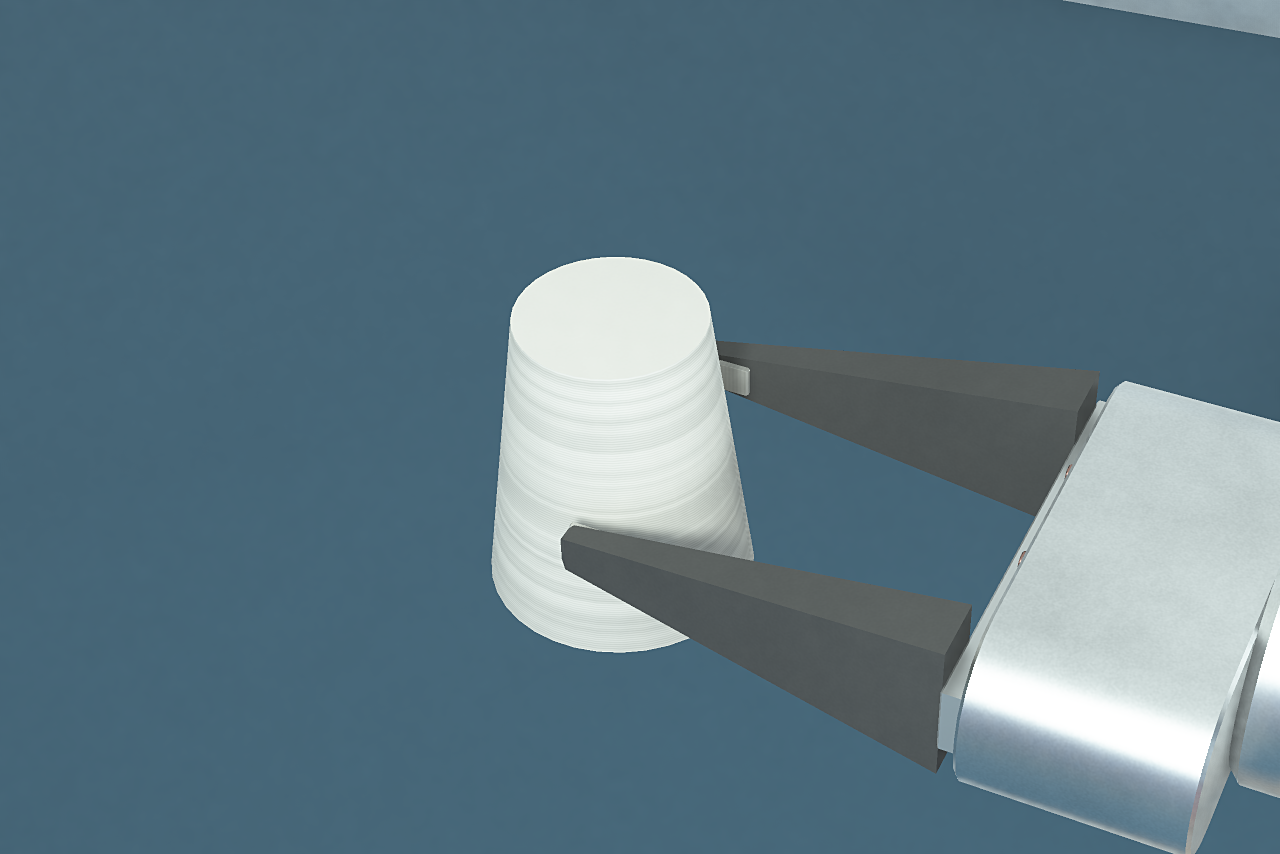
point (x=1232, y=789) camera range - 83.7 inches
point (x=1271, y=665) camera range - 20.7 inches
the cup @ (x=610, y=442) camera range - 23.0 inches
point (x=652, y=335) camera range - 23.1 inches
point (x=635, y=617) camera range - 24.2 inches
